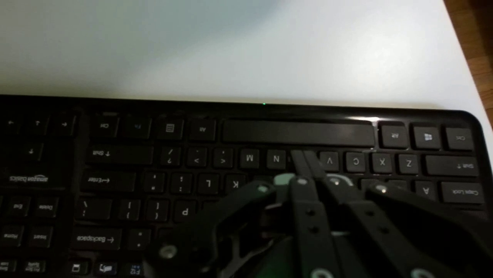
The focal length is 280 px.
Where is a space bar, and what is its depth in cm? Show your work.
Location: (299, 132)
Edge pixels: (222, 130), (373, 135)
Apparent size = √((373 - 222)² + (135 - 130)²) = 151 px
Real size ≈ 11.0 cm
Depth = focal length · real size / apparent size = 280 · 11.0 / 151 = 20.4 cm
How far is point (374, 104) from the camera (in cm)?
22.9
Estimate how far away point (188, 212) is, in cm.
19.3
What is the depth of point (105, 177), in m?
0.199
